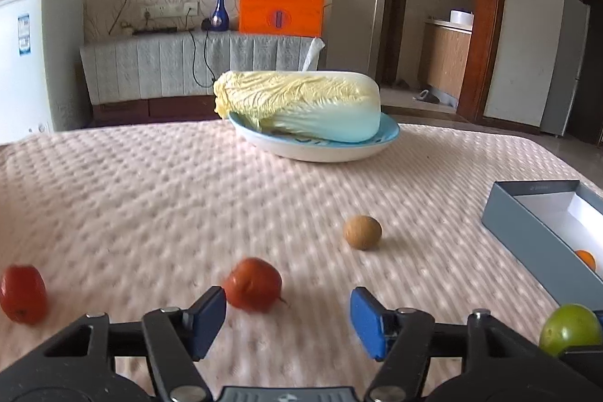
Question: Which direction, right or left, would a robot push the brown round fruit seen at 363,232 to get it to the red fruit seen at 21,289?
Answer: left

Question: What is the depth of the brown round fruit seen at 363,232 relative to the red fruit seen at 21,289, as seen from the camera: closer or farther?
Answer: farther

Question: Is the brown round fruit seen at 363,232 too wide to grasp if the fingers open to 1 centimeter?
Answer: yes

